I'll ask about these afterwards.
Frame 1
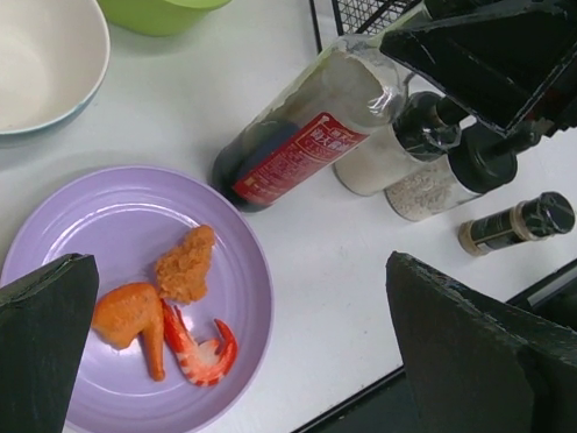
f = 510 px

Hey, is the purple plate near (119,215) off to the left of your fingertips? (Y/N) Y
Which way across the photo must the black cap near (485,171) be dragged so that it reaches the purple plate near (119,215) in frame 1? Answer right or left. Left
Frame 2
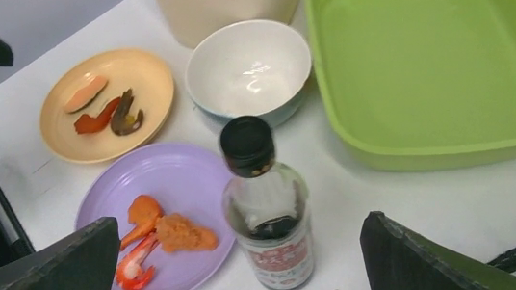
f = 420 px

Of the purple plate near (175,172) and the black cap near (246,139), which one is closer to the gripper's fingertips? The black cap
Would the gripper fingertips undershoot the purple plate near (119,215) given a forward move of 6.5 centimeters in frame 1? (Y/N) Y
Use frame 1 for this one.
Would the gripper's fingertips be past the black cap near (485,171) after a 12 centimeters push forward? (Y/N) N
